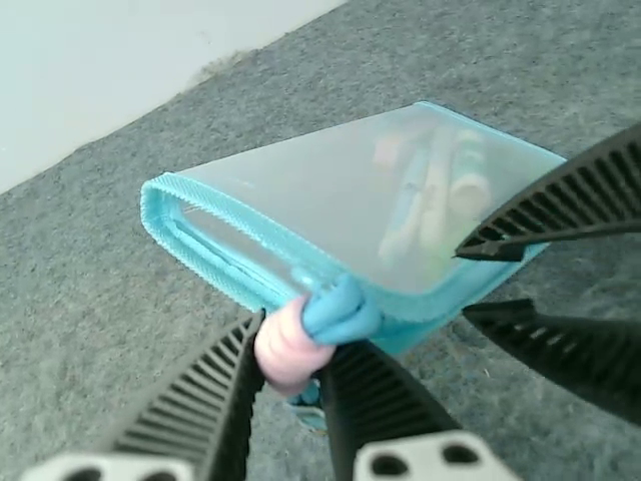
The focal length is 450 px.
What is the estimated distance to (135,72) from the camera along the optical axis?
0.406 metres

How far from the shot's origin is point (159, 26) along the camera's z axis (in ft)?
1.277

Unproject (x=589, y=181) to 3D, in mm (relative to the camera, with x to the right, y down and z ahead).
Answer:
(64, -14, 108)

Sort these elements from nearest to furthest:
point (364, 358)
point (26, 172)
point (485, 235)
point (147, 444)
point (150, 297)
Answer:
point (147, 444) < point (364, 358) < point (485, 235) < point (150, 297) < point (26, 172)

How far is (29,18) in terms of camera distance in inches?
13.49

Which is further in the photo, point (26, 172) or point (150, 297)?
point (26, 172)

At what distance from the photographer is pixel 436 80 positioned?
0.307m

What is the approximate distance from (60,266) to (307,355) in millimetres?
307

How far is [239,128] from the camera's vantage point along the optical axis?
359 mm

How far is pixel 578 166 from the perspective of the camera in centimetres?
10.8

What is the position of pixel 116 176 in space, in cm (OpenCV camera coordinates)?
(-17.0, -5.6, 38.2)

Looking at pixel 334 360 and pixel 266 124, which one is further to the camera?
pixel 266 124

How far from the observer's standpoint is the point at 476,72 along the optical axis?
29.8 cm

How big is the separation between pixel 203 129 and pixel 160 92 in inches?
3.38

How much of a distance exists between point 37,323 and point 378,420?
315 mm

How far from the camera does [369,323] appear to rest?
10.1 cm

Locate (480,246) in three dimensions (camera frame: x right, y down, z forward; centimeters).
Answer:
(5.2, 0.1, 14.6)

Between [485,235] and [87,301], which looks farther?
[87,301]

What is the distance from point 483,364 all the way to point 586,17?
0.775ft

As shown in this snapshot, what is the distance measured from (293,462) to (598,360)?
0.520 feet

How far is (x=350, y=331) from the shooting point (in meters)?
0.101

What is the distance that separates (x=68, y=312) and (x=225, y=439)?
283mm

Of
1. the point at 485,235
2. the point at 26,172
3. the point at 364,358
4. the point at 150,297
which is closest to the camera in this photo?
the point at 364,358
